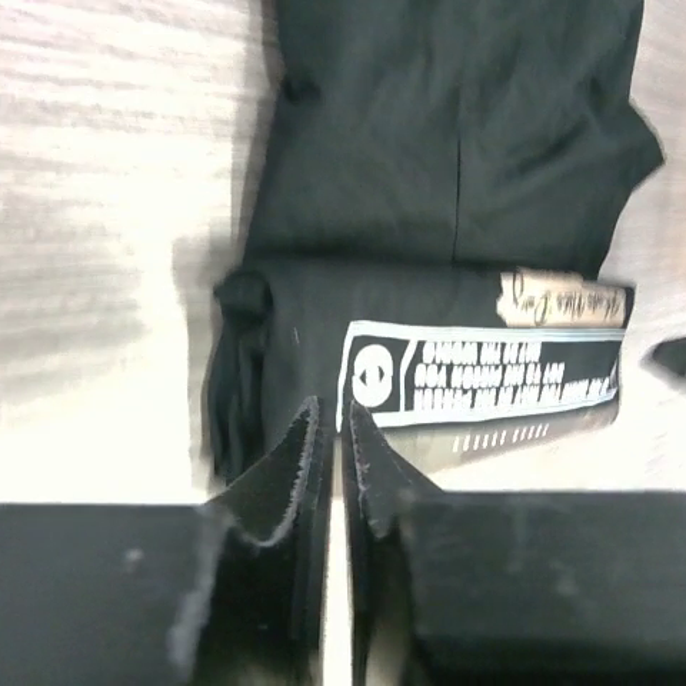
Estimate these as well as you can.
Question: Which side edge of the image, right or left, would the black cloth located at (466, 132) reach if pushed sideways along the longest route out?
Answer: Left

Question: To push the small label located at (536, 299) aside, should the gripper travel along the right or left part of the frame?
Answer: Right

